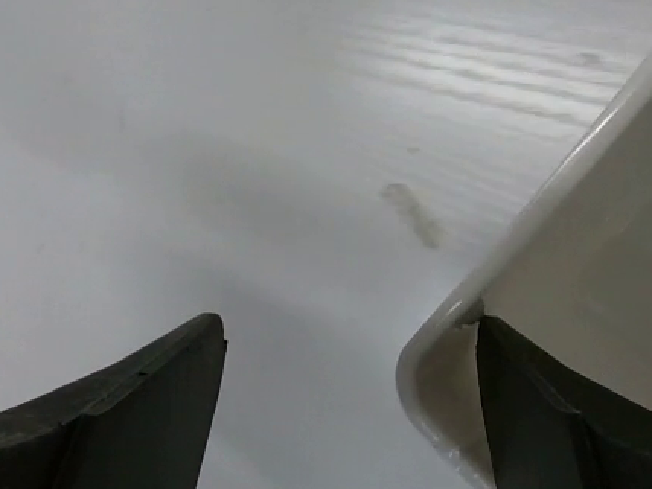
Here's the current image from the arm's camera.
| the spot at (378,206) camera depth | 235 millimetres. |
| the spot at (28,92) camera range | 364 millimetres. |
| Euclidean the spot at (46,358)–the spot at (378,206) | 305 millimetres. |
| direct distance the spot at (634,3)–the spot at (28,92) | 331 millimetres. |
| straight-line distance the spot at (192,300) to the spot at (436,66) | 180 millimetres. |
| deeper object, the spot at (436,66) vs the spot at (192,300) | The spot at (192,300). |
